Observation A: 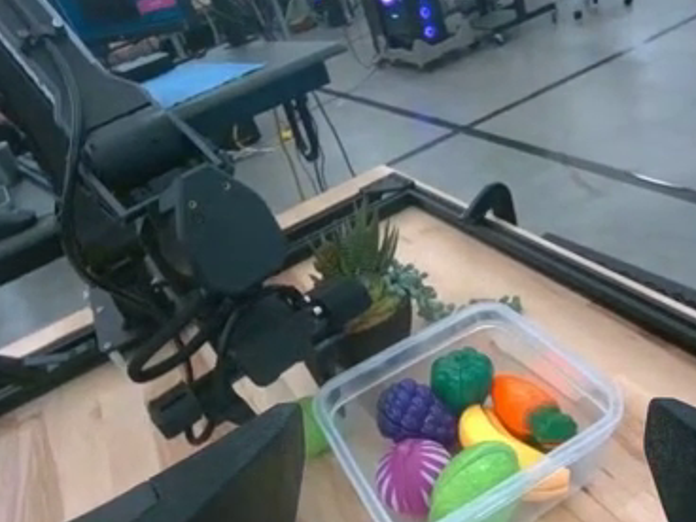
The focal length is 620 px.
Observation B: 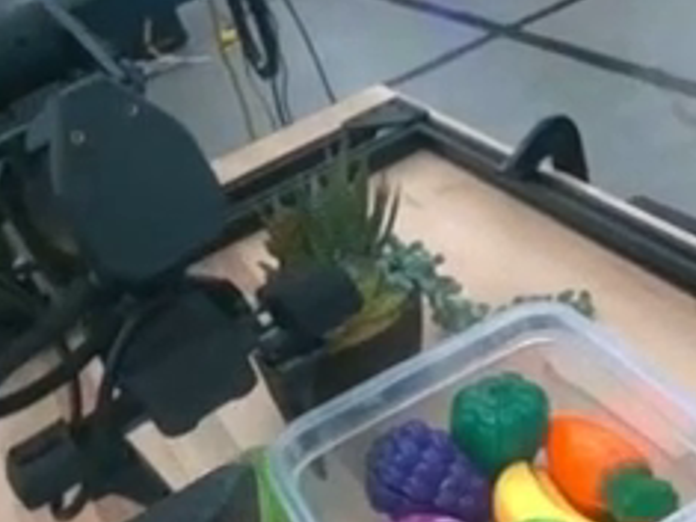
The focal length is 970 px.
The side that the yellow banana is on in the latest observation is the right.
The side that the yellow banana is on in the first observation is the right.
